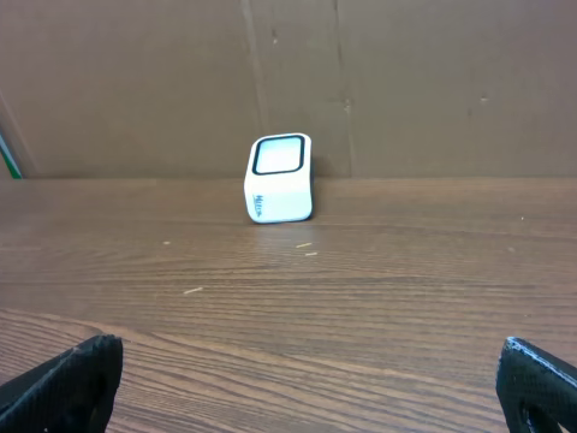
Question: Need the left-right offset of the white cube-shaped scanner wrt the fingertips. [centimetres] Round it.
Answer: Maybe 4 cm to the left.

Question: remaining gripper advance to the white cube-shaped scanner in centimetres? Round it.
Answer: 41 cm in the pointing direction.

